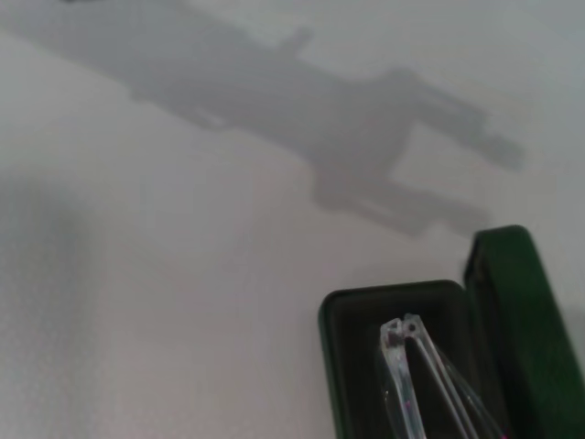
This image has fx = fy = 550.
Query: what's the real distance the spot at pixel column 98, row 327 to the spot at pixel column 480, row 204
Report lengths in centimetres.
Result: 18.6
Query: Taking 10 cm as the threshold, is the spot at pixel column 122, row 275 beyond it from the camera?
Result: Yes.
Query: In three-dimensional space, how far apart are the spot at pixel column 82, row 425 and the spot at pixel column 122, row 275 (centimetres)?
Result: 6.3
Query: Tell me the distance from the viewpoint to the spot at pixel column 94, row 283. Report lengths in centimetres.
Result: 24.5
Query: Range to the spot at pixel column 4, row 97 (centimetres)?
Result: 28.0
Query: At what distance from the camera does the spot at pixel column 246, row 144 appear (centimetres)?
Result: 28.2
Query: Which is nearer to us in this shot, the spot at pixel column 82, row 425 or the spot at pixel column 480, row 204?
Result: spot at pixel column 82, row 425
